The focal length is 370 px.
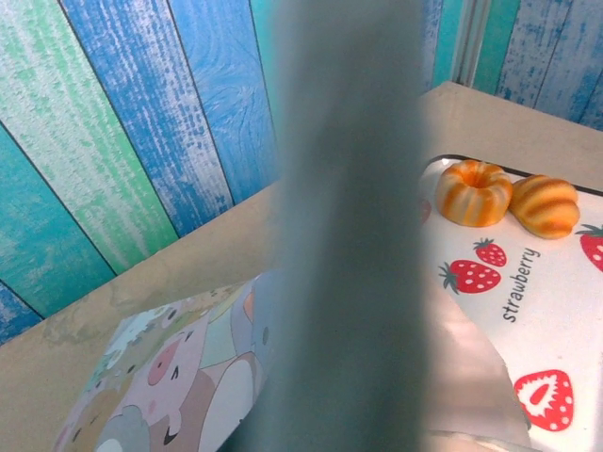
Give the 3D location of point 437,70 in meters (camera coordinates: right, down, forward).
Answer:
(0.266, -0.309, 0.722)

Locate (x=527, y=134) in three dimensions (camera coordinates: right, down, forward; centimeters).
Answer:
(36.2, -14.9, 58.8)

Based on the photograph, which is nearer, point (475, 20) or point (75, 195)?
point (75, 195)

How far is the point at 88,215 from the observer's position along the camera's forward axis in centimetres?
42.6

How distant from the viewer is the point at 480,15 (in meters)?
0.672

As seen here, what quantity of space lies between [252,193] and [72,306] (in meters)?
0.281

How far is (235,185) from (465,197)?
0.314 meters

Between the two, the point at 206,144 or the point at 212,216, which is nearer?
the point at 206,144

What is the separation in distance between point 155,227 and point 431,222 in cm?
36.3

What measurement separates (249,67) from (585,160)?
19.55 inches

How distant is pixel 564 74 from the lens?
2.065ft

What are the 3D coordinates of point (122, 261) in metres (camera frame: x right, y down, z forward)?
(-0.238, 0.046, 0.484)

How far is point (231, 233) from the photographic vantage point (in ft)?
1.646

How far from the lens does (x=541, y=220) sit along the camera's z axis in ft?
1.403

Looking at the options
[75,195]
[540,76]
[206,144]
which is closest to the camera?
[75,195]

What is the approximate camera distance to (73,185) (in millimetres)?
400

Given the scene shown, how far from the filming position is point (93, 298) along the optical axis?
44.7cm

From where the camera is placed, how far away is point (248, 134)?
1.685 feet

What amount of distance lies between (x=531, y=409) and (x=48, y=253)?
51.6 centimetres

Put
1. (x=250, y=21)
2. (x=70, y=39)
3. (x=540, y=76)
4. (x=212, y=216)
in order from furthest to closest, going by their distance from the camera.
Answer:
(x=540, y=76), (x=212, y=216), (x=250, y=21), (x=70, y=39)

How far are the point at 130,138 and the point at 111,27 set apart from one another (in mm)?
113

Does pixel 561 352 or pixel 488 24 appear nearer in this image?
pixel 561 352

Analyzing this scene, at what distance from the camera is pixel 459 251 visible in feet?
1.432
